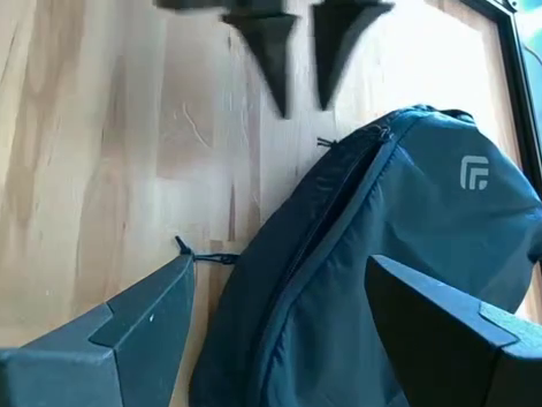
hand lateral shift for the backpack seen at x=413, y=195:
Right 10 cm
end effector advance needed to reach the backpack seen at x=413, y=195:
14 cm
